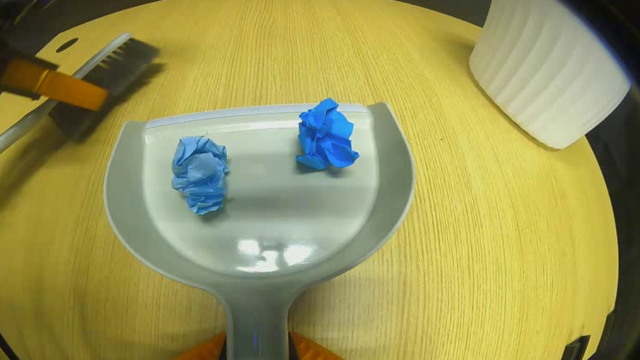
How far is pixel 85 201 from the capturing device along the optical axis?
188mm

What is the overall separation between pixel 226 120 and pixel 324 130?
0.08m

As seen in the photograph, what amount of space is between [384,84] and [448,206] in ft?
0.53

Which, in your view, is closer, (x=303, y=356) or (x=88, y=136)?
(x=303, y=356)

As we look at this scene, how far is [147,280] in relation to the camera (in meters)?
0.17

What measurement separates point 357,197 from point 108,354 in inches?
9.82

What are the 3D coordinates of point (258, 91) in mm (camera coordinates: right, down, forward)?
(-57, -104, 262)

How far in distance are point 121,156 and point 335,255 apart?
167mm

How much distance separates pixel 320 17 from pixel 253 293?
0.42 metres

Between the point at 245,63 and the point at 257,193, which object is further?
the point at 245,63

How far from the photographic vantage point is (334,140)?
0.18 m

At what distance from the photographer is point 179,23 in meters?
0.33

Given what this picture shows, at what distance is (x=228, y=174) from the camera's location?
18.8cm

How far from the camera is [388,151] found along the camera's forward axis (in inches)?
7.61

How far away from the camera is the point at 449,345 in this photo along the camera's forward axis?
0.553 ft

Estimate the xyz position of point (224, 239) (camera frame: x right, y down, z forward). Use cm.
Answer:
(-6.2, 4.4, 16.7)

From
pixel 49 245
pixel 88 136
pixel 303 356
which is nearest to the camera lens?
pixel 303 356

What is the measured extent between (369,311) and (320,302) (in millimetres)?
38

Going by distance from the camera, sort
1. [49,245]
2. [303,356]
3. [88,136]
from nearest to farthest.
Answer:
[303,356]
[49,245]
[88,136]

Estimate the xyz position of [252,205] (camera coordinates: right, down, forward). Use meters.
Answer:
(-0.046, 0.019, 0.181)

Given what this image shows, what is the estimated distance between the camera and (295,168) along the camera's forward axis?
0.20 metres

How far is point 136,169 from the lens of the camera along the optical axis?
0.557 ft

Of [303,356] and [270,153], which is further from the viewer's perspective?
[270,153]
